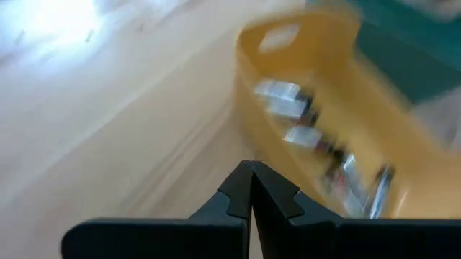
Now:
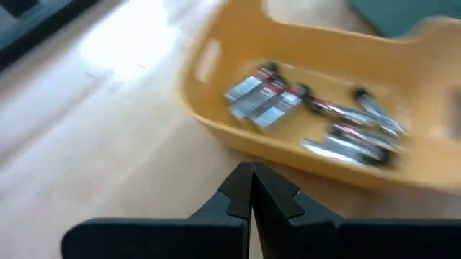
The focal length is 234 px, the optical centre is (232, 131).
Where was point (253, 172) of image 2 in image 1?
on the gripper
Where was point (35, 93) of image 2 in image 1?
out of view
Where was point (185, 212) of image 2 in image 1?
[133, 204]
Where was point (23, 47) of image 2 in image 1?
out of view
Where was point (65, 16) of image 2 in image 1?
out of view
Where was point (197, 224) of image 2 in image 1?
on the gripper
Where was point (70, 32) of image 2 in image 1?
out of view
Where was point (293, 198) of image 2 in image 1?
on the gripper
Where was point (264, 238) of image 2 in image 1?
on the gripper
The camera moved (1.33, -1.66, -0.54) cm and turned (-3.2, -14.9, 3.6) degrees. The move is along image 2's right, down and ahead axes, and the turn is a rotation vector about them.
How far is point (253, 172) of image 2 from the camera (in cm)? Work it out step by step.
In image 1: it moves with the camera, so can't triangulate
Depth by eye ~ 9.1 cm
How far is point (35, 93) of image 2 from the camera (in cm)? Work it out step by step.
In image 1: out of view, so can't triangulate
Depth by eye ~ 21.2 cm
